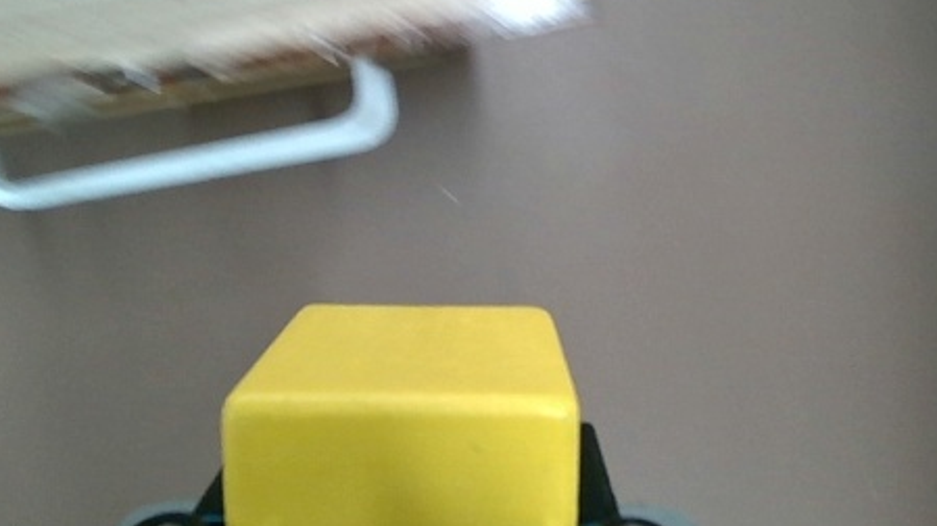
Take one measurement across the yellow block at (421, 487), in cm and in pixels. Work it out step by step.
Physical span ~ 5.1 cm
Edges: (224, 487), (577, 487)
Apparent span = 577 - 224 = 353 px
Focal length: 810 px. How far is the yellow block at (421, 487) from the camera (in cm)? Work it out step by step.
Depth = focal length * physical span / apparent span = 810 * 5.1 / 353 = 11.7 cm
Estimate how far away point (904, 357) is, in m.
0.529
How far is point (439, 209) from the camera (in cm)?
48.4
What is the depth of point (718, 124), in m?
0.504
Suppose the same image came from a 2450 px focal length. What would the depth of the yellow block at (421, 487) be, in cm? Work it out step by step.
Depth = focal length * physical span / apparent span = 2450 * 5.1 / 353 = 35.4 cm
